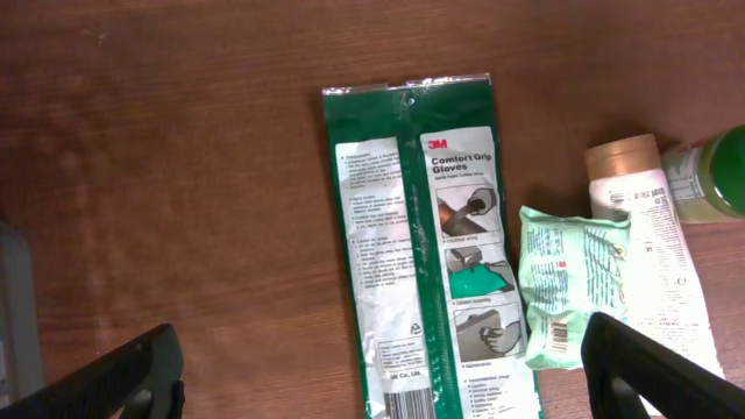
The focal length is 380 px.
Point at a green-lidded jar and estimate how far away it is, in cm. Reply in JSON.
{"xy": [704, 163], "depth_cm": 26.7}
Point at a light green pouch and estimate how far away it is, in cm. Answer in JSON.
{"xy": [573, 248], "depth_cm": 27.9}
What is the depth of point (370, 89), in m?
0.319
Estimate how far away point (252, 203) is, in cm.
31.5
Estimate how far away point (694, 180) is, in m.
0.274
